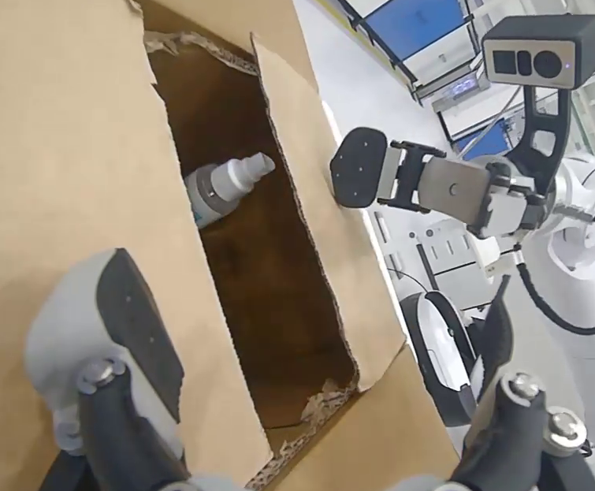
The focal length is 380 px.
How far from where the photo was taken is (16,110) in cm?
12.4

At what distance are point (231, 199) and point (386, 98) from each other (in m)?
4.002

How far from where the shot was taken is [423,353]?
176.3cm

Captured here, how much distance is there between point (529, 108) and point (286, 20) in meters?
0.209

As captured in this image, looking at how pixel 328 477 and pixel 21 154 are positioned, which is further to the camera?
pixel 328 477

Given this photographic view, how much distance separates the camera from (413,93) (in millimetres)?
4951

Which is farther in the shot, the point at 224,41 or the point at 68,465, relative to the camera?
the point at 224,41

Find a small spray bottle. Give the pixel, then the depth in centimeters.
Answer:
[225,185], 26.8 centimeters

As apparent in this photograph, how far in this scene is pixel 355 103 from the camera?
3.009 metres

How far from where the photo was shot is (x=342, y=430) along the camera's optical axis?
0.652ft

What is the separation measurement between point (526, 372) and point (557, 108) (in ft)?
0.888

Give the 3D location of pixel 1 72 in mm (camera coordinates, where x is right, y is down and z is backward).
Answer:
(-96, -56, -123)

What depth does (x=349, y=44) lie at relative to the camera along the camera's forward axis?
134.06 inches

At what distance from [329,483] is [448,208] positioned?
0.195 m

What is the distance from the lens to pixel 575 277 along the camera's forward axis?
0.351 metres

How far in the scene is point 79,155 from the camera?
138 millimetres

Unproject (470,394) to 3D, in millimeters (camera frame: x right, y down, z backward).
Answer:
(887, 767, -1850)

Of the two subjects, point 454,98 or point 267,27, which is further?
point 454,98
